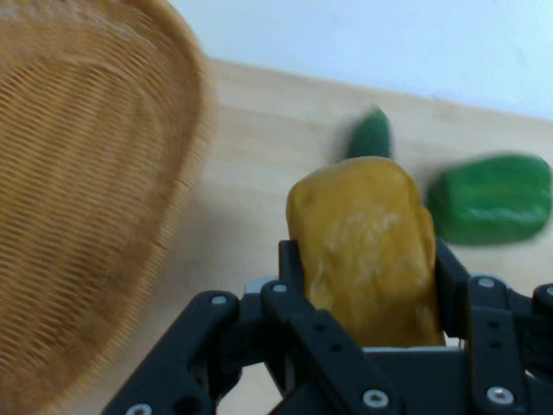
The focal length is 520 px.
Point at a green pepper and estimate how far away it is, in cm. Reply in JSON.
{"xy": [492, 198], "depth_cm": 39.2}
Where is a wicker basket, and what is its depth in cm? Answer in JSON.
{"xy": [86, 189], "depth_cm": 40.0}
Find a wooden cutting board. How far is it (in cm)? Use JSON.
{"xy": [251, 173], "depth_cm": 44.4}
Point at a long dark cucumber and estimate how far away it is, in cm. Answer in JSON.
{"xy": [372, 133], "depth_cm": 44.5}
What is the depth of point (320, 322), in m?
0.120
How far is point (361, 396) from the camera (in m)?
0.095
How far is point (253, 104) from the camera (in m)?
0.472
